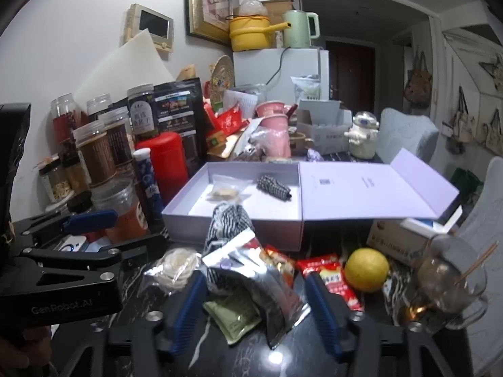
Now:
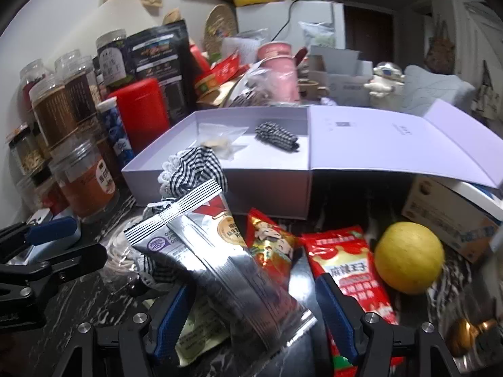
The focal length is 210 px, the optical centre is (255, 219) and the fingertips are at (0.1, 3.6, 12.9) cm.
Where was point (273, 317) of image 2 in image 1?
[288, 303]
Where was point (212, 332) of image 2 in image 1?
[248, 321]
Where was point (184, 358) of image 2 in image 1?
[231, 338]
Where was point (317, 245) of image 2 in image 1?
[307, 266]
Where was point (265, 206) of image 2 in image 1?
[272, 242]
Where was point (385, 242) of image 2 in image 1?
[349, 262]
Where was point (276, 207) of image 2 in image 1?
[279, 243]
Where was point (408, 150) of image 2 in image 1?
[369, 200]
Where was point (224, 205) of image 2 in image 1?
[258, 244]
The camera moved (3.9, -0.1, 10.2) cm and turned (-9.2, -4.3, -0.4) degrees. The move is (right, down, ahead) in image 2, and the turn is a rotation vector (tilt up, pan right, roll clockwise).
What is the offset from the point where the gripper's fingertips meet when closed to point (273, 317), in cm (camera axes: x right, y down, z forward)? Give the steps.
Match in image 1: (288, 303)
Lens distortion: small
Corrected for the turn = (288, 303) rotated by (9.2, 4.3, 0.4) degrees = (302, 267)
Disparity in y = 267 - 317 = -50 px
Pixels from centre = 267 - 219 = 48 px
Depth = (focal length × move down - pixels from centre × move ahead) / disparity = (210 × (-0.1) - 48 × 10.2) / (-50) = (-21 - 489.6) / (-50) = -510.6 / (-50) = 10.2 cm
Right of the camera ≈ 0.9 cm
Down from the camera ≈ 5.2 cm
Offset = (right, down, depth) - fingertips = (0.9, 5.2, 10.2) - (0.1, 3.6, 12.9) = (0.8, 1.6, -2.7) cm
Would the fingertips close on that exact spot? maybe
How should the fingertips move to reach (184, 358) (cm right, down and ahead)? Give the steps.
Match in image 1: (231, 338)
Lens distortion: too large to triangulate
Estimated depth ≈ 11.6 cm
Right of the camera ≈ -5.0 cm
Down from the camera ≈ 9.7 cm
Offset = (right, down, depth) - fingertips = (-5.0, 9.7, 11.6) - (0.1, 3.6, 12.9) = (-5.1, 6.1, -1.3) cm
Would the fingertips close on that exact spot? no
